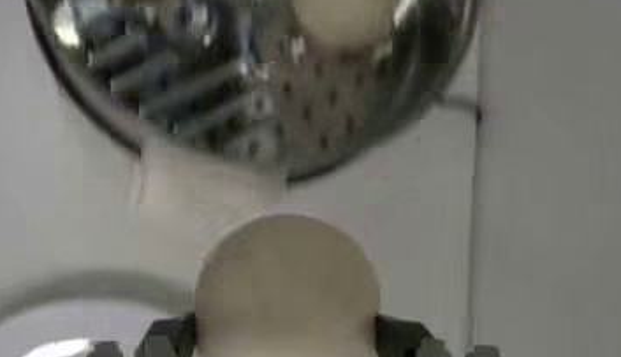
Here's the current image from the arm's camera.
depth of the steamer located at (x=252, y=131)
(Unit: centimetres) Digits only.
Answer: 39.5
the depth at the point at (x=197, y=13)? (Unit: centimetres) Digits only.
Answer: 39.5
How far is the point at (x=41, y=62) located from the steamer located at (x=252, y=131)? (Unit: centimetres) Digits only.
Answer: 23.8
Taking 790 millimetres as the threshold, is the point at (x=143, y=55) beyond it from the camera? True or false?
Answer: False
